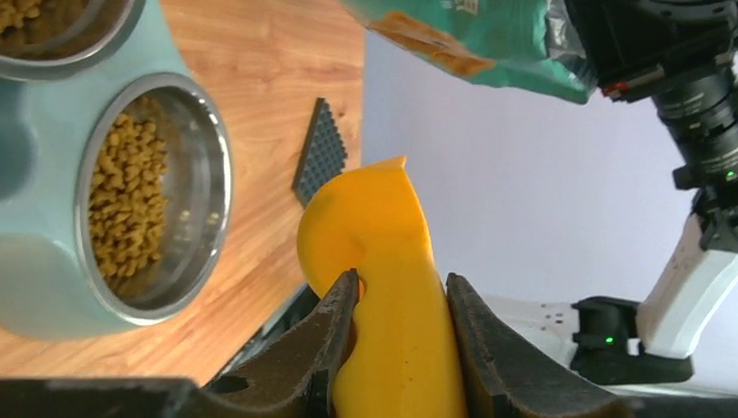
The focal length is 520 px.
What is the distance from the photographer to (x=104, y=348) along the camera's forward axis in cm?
32.8

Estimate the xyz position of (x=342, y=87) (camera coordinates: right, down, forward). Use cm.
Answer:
(-3.5, -17.1, 73.3)

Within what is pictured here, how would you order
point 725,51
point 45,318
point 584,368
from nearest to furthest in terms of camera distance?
point 45,318 < point 725,51 < point 584,368

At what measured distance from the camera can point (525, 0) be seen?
303 millimetres

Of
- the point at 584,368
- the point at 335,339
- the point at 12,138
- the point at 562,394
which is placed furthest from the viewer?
the point at 584,368

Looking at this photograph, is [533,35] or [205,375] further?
[205,375]

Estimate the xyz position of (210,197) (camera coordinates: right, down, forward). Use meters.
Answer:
(-0.103, -0.008, 0.348)

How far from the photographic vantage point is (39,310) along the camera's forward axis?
24.7 cm

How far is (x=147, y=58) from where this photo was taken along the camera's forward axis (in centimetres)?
25.8

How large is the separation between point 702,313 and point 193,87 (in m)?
0.536

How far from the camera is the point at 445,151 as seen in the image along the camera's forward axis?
3.030 feet

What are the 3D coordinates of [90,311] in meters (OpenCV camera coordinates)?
(-0.129, 0.048, 0.248)

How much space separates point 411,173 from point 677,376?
21.36 inches

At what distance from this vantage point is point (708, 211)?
42.7 cm

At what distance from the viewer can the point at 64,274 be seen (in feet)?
0.754

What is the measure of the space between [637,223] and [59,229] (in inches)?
34.85

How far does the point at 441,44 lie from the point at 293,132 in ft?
0.823

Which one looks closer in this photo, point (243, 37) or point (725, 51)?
point (725, 51)

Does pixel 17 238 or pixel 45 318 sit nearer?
pixel 17 238

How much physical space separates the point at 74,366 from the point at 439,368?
0.939 ft

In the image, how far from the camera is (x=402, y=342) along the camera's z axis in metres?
0.099

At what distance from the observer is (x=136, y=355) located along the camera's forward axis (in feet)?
1.172

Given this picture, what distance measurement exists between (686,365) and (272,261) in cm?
48.6
